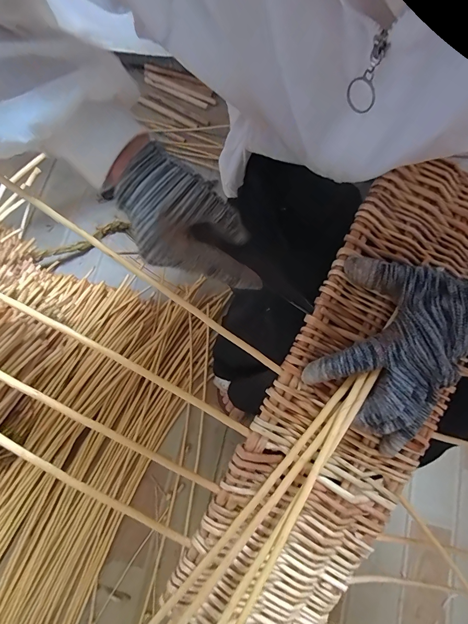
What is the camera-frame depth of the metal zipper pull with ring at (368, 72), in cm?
20.2
